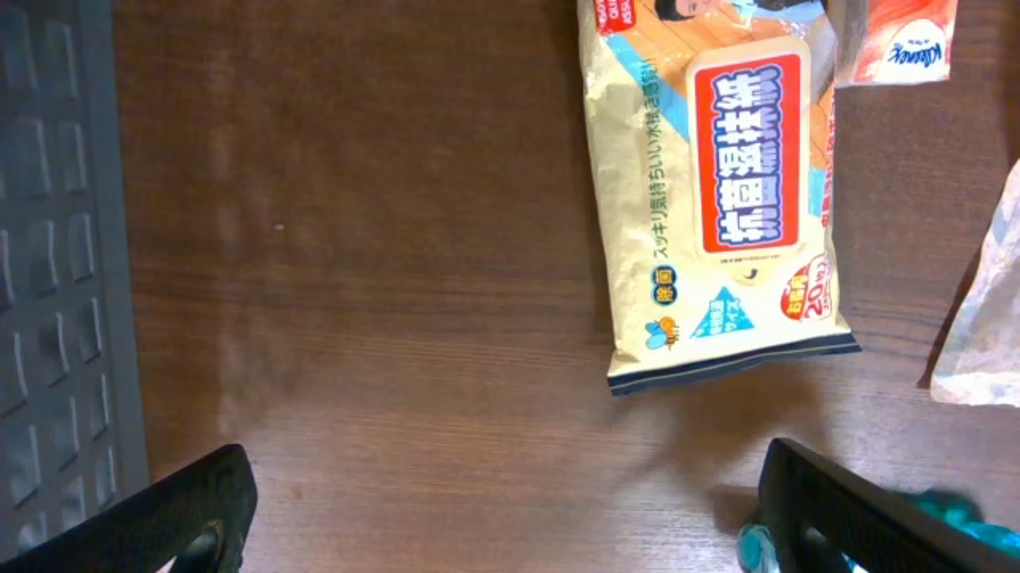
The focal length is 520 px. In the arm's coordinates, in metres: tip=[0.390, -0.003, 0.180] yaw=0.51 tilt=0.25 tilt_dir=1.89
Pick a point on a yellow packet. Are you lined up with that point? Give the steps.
Yellow packet: at (706, 69)
Where the gripper would land: (493, 277)
Offset right in the picture ≈ 0.093 m
Offset up in the picture ≈ 0.101 m
Picture right, in the arm's axes = (cos(yaw), sin(yaw)) = (cos(0.51), sin(0.51)) = (0.873, 0.488)
Picture up, in the arm's axes = (-sin(yaw), cos(yaw)) = (-0.488, 0.873)
Move = offset right * picture right + offset up * picture up = 0.093 * (0.873, 0.488) + 0.101 * (-0.488, 0.873) = (0.032, 0.134) m
Target = tip + move = (0.390, -0.003) + (0.032, 0.134) = (0.422, 0.131) m
Distance to move = sqrt(0.032^2 + 0.134^2) = 0.138 m
Lined up (within 0.02 m)? 0.138 >= 0.02, so no
